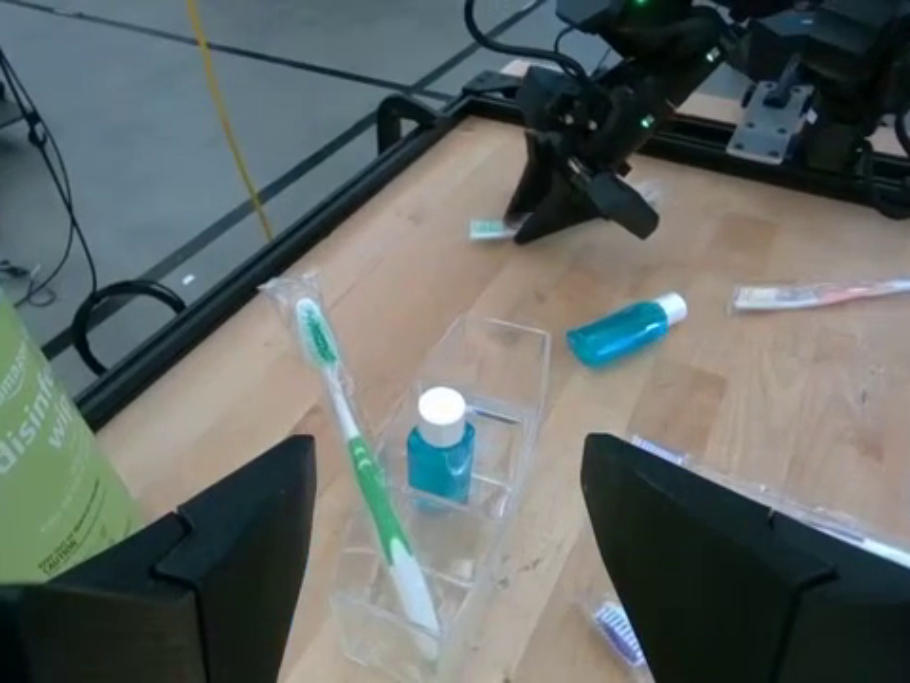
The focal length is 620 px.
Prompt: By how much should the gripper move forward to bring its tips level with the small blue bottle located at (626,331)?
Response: Roughly 313 millimetres.

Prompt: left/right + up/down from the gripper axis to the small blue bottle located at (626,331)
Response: Right: 155 millimetres / down: 80 millimetres.

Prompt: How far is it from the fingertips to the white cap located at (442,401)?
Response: Roughly 204 millimetres.

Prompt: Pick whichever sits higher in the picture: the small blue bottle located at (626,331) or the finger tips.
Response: The small blue bottle located at (626,331).

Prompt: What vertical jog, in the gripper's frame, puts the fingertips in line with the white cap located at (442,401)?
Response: Down: 77 millimetres.

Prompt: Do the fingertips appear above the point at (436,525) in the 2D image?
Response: Yes.

